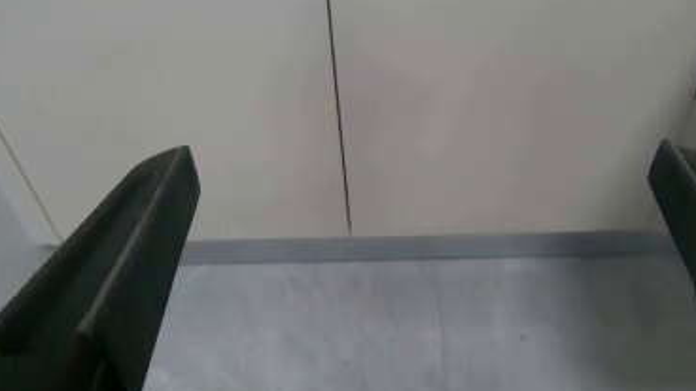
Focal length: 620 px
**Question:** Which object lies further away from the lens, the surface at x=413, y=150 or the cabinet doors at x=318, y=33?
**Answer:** the surface at x=413, y=150

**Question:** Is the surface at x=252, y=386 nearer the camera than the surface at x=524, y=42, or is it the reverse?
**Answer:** the surface at x=524, y=42

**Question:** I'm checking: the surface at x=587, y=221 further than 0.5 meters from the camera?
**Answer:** yes

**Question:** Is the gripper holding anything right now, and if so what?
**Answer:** Nothing, it's open and empty.

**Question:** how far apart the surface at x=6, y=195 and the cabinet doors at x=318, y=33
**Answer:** about 0.478 meters

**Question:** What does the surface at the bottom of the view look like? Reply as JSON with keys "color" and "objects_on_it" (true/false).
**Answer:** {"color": "grey", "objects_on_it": false}

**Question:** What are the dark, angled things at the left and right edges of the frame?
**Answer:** They look like the gripper's own two fingers.

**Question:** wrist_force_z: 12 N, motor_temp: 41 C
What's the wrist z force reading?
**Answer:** The wrist z force reads 12 N.

